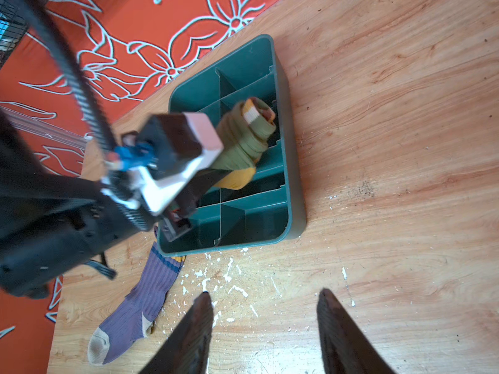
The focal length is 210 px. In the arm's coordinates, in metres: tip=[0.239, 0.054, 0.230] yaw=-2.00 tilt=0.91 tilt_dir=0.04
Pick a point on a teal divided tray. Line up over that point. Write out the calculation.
Teal divided tray: at (253, 216)
Spot straight below the gripper: (347, 269)
Gap right in the picture ≈ -0.144 m
Gap up in the picture ≈ 0.076 m
Picture right, in the arm's axes = (cos(yaw), sin(yaw)) = (cos(-2.00), sin(-2.00)) = (-0.416, -0.909)
Picture up, in the arm's axes = (-sin(yaw), cos(yaw)) = (0.909, -0.416)
Move = gap right × picture right + gap up × picture up = -0.144 × (-0.416, -0.909) + 0.076 × (0.909, -0.416) = (0.129, 0.099) m
New position = tip + move = (0.239, 0.054) + (0.129, 0.099) = (0.368, 0.153) m
Length of the move = √(0.129² + 0.099²) = 0.163 m
Lined up before the move (within 0.02 m)? 0.163 ≥ 0.02, so no
